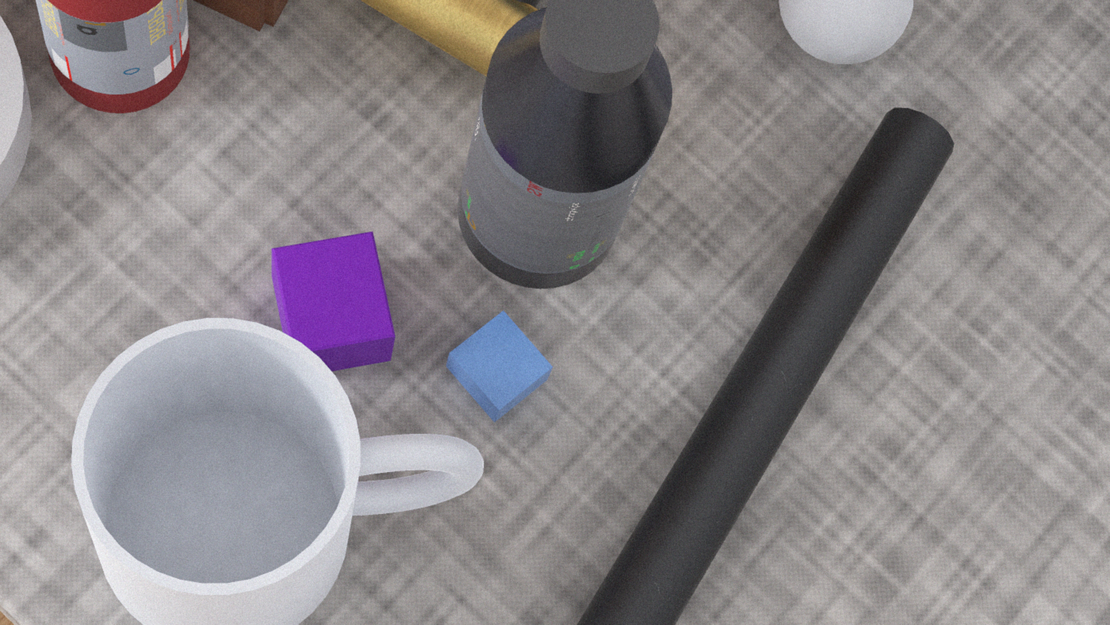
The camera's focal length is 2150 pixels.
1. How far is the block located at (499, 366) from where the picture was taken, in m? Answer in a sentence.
The distance between the camera and the block located at (499, 366) comes out to 0.659 m.
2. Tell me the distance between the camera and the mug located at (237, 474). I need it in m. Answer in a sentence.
From the lens, the mug located at (237, 474) is about 0.649 m away.
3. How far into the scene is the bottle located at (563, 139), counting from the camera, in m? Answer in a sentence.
Relative to the camera, the bottle located at (563, 139) sits at a depth of 0.583 m.
